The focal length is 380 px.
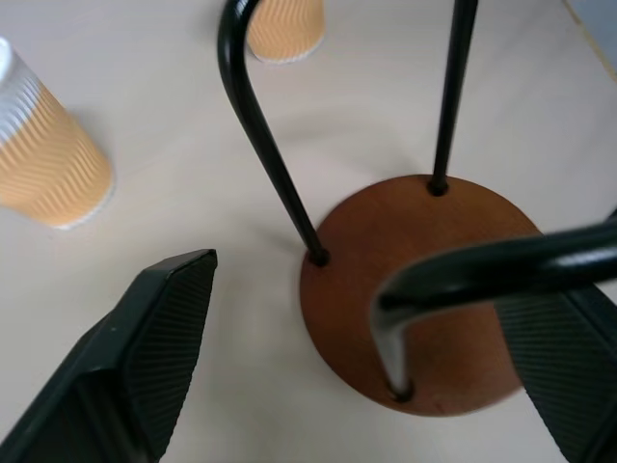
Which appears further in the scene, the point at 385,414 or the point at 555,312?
the point at 385,414

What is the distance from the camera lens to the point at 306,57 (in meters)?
0.256

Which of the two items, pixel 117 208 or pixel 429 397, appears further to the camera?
pixel 117 208

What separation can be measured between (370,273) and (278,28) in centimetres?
16.9

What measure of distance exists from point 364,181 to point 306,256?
5.1cm

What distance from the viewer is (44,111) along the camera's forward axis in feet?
0.599

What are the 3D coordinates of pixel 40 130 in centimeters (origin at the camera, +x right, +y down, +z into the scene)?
(-13.1, -5.0, 18.2)

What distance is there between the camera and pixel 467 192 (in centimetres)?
17.7

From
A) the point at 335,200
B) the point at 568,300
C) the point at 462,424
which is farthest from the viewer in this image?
the point at 335,200

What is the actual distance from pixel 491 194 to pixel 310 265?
8.9cm

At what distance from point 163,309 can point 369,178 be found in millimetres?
148

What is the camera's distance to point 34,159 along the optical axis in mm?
186

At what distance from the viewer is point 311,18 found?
242mm

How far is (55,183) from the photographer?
0.201 metres

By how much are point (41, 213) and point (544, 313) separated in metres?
0.243

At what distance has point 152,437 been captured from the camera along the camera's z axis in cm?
6.6

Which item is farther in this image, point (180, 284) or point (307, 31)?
point (307, 31)

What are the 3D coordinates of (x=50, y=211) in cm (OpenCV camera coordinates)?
(-14.7, -1.3, 21.3)

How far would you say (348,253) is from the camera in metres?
0.178

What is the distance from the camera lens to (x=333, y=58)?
248 millimetres

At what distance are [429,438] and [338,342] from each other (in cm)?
4.8

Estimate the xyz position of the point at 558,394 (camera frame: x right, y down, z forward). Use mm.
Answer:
(49, 31, 74)

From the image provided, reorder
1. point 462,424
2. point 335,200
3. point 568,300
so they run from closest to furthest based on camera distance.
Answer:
point 568,300 → point 462,424 → point 335,200
